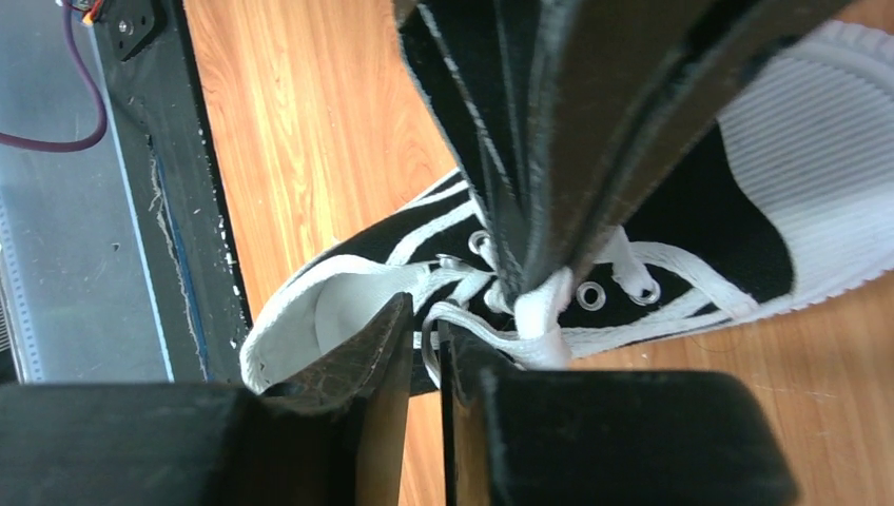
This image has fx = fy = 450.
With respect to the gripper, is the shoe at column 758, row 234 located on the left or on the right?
Right.

